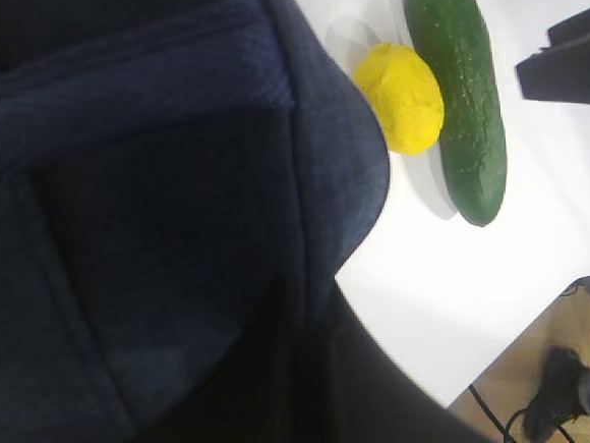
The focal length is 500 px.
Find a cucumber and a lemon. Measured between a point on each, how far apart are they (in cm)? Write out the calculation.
Cucumber: pixel (462, 88), depth ≈ 28.7 cm
Lemon: pixel (400, 98), depth ≈ 27.3 cm
Difference in the image plane ≈ 3.9 cm
Depth difference = 28.7 − 27.3 = 1.4 cm
Distance = √(difference in the image plane² + depth difference²) = √(3.9² + 1.4²) = 4.1 cm
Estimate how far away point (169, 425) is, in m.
0.064
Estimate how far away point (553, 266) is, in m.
0.408
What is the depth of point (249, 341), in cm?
8.8
